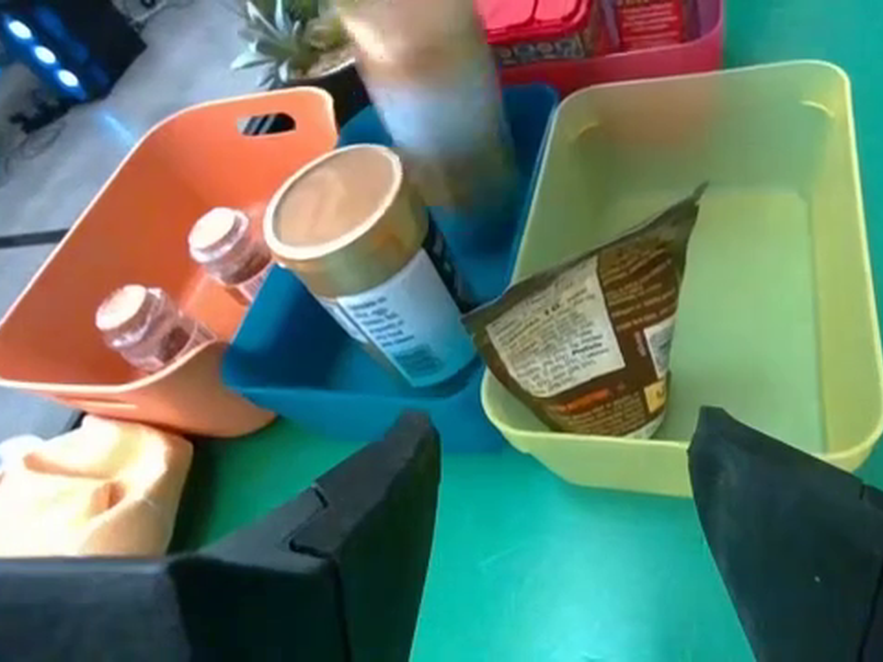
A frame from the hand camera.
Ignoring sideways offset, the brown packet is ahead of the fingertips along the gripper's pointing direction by 110mm.
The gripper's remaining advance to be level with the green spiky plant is 355mm.
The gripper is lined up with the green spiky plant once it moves 160mm left and 116mm up.
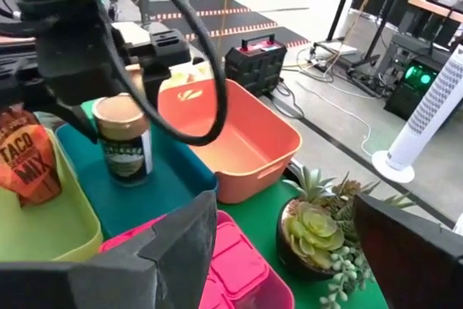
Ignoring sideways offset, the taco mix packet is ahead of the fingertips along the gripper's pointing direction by 181mm.
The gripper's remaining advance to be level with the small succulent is 152mm.
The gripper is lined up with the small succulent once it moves 44mm right and 123mm down.
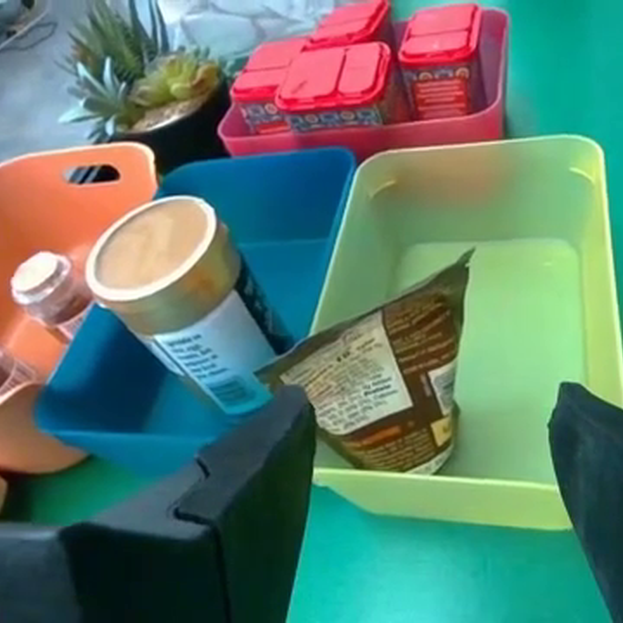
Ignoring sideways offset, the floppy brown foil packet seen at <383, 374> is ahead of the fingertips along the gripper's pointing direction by 109mm.
